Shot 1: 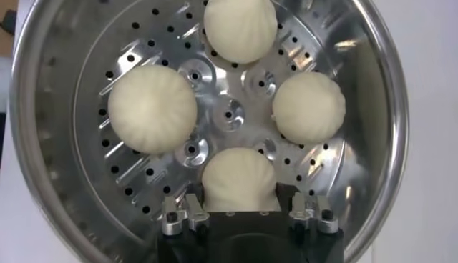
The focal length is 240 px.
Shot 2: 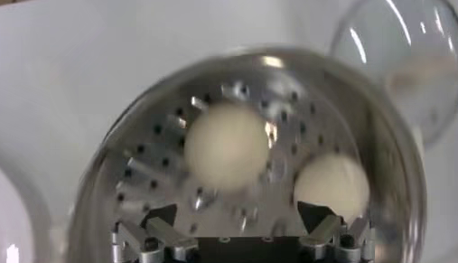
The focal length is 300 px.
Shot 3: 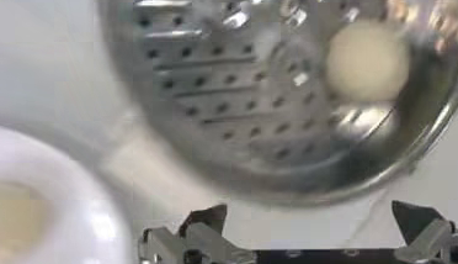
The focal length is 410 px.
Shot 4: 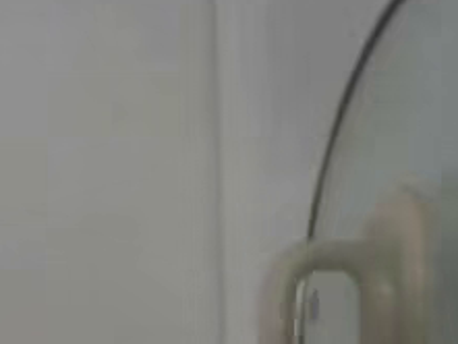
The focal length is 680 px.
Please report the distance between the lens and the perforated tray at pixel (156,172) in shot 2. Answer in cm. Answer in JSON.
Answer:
{"value_cm": 26.5}
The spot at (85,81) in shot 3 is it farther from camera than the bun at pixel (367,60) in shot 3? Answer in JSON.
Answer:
{"value": true}
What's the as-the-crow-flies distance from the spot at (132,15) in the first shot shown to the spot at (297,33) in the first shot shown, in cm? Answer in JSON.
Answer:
{"value_cm": 17.2}
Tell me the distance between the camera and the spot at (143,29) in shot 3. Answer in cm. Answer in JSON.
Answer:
{"value_cm": 30.7}
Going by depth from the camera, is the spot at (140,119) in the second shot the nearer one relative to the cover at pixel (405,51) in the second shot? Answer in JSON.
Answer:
{"value": true}
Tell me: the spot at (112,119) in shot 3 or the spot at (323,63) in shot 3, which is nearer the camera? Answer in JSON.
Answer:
{"value": "spot at (323,63) in shot 3"}
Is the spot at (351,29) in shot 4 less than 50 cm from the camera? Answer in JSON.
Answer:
{"value": true}
